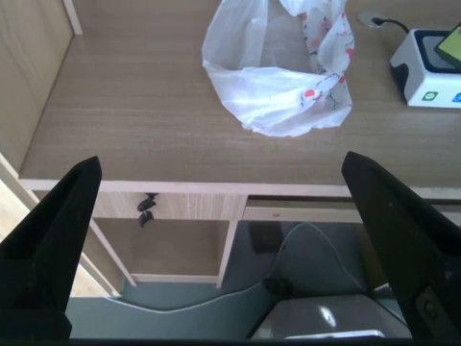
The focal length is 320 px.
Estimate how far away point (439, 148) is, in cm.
46.3
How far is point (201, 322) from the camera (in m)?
0.993
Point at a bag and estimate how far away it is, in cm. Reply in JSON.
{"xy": [278, 48], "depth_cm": 57.0}
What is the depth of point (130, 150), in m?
0.452
